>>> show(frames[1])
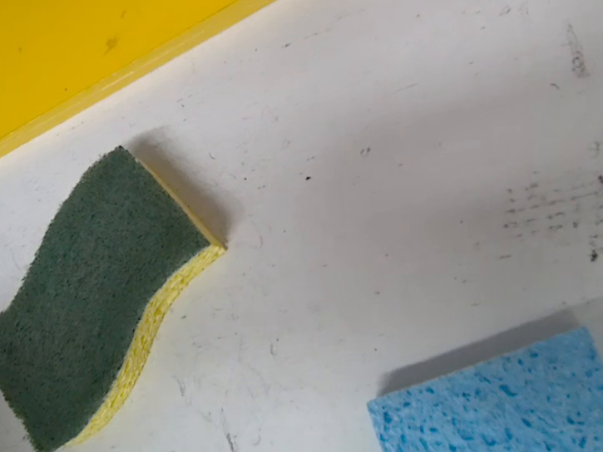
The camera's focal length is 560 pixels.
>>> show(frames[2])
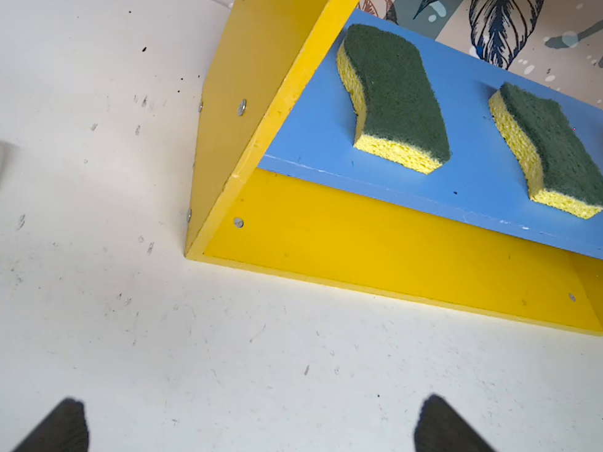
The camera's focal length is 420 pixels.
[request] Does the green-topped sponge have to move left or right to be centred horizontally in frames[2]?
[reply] Left
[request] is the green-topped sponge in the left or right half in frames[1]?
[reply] Left
